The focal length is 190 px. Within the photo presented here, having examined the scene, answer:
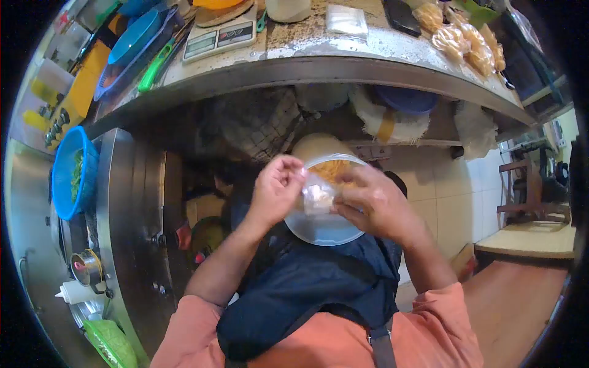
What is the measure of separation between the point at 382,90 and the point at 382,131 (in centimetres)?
14.2

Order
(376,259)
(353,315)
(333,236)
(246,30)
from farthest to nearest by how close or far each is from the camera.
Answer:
(333,236) → (376,259) → (246,30) → (353,315)

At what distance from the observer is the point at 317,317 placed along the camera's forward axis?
205 millimetres

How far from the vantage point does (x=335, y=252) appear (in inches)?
17.13

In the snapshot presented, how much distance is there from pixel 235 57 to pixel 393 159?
96.2 cm

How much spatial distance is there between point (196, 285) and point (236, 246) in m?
0.13

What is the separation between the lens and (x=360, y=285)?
0.28 m

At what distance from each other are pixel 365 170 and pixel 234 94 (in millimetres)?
516

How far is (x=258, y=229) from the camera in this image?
28.6cm

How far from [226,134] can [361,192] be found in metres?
0.50

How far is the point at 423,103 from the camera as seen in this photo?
0.50m

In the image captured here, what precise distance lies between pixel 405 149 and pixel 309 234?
0.83m

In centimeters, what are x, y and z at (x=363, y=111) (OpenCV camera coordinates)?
(22.8, -23.8, 57.5)

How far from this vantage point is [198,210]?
101.4 centimetres

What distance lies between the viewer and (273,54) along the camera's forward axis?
0.26 m

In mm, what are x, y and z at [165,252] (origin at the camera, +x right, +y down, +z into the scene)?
(-387, 207, 445)

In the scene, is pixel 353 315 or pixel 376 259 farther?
pixel 376 259

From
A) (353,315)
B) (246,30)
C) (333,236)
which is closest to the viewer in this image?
(353,315)

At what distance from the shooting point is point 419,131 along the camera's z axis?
53.0 centimetres

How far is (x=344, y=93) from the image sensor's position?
2.127 feet

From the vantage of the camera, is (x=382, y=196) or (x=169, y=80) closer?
(x=382, y=196)

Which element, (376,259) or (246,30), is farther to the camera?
(376,259)

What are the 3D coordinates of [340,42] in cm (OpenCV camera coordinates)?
(8.1, -24.8, 26.1)
